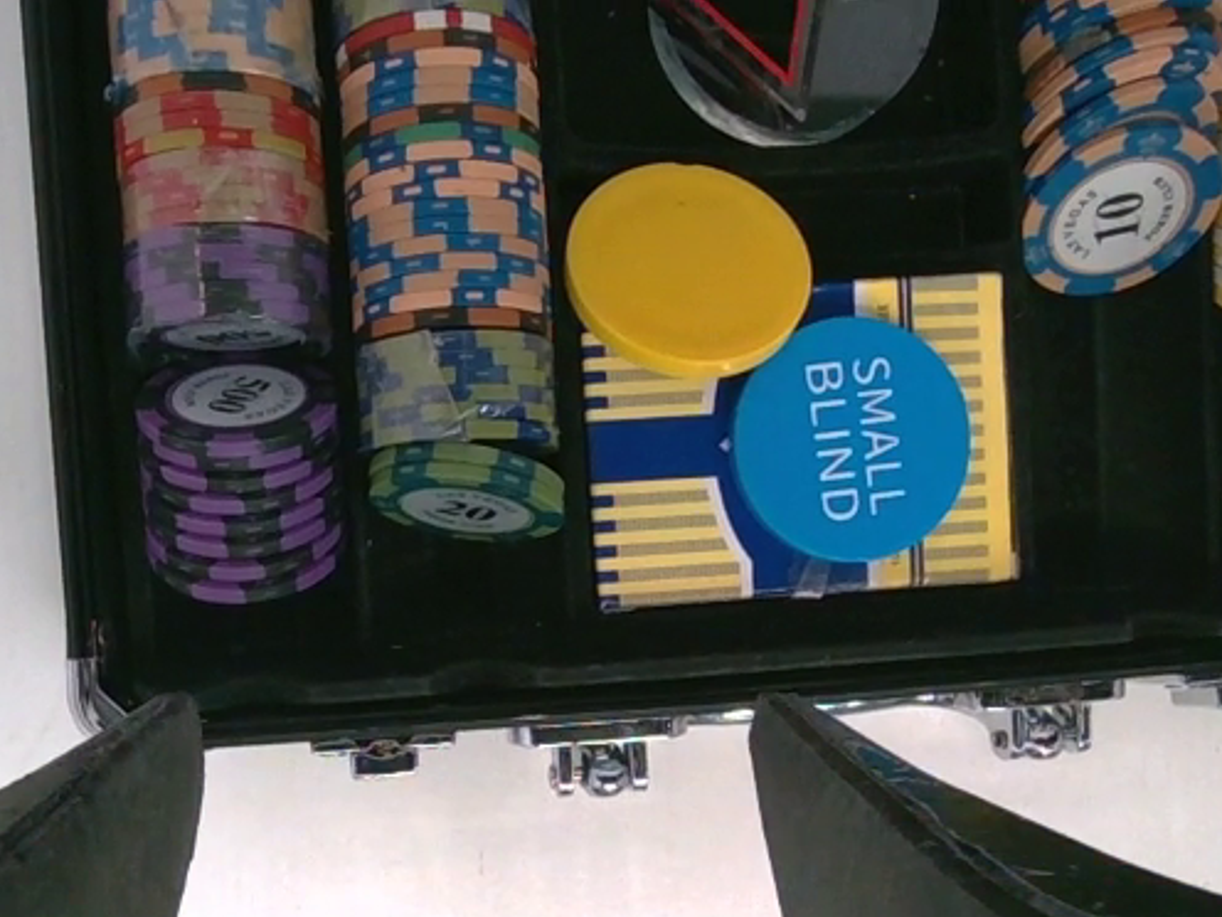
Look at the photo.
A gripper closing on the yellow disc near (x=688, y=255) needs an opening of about 4.9 centimetres.
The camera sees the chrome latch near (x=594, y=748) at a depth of 21.5 centimetres.
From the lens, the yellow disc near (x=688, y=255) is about 21.3 centimetres away.
